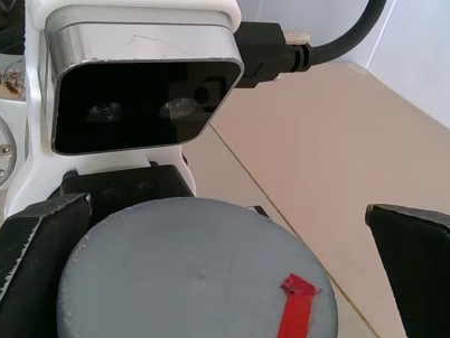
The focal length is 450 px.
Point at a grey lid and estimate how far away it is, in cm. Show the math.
Location: (171, 296)
Edges: (61, 284), (336, 322)
Size in pixels = sqrt((336 - 61)^2 + (322 - 284)^2) = 278 px
True size ≈ 4.6 cm
Depth = focal length * true size / size in pixels = 450 * 4.6 / 278 = 7.4 cm
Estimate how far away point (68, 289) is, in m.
0.07
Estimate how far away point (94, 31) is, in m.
0.09
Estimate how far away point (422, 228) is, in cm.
8.0
